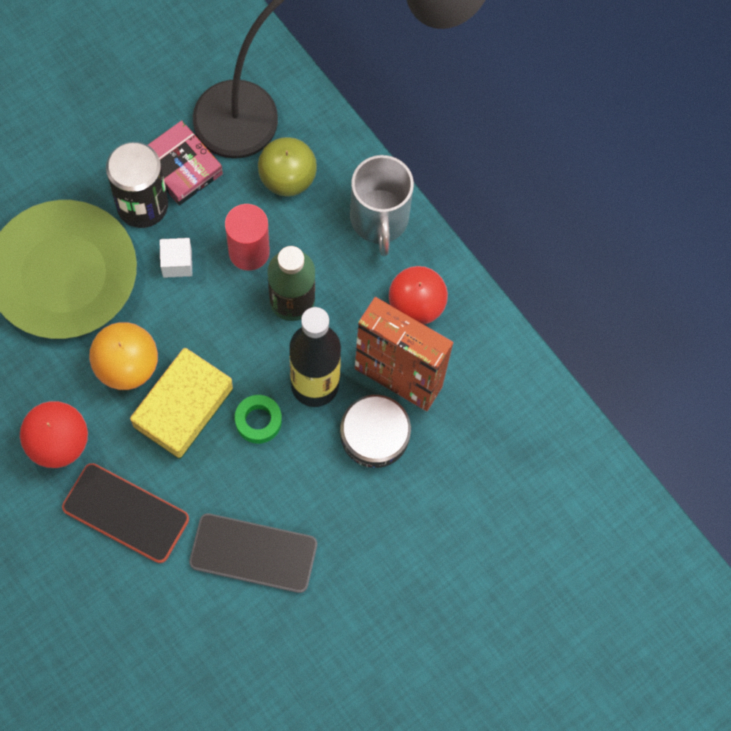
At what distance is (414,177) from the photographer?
9.189 ft

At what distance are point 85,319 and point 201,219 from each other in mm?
199

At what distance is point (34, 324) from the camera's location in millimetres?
2041

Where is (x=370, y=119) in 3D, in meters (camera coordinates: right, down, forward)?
(0.008, -0.423, 2.833)

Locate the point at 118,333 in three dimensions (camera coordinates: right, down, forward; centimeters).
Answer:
(-29.6, -3.8, 197.9)

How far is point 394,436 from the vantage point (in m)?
1.99

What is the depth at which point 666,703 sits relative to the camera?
193.2 cm

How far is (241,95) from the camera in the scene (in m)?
2.15

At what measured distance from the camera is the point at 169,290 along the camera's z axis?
2077 millimetres

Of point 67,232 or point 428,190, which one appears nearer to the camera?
point 67,232

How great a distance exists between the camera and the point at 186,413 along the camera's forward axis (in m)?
1.99

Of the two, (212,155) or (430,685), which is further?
(212,155)

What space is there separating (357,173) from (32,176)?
1.402 feet

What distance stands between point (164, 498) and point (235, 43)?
62.5 cm

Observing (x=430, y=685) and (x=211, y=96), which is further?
(x=211, y=96)

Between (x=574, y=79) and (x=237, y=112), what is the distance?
0.93 meters

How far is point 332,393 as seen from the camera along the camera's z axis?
2.01 metres
